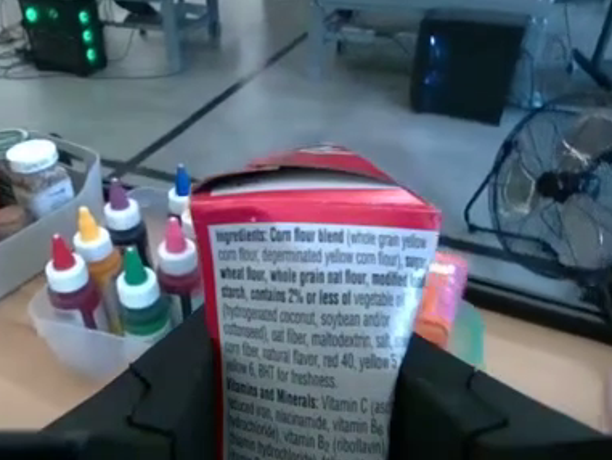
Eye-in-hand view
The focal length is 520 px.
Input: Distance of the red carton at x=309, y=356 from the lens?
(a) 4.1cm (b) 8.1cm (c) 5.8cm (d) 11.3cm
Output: (b)
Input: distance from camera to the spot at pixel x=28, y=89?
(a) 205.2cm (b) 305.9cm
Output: (b)
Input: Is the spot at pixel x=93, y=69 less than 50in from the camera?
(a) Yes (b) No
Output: (b)
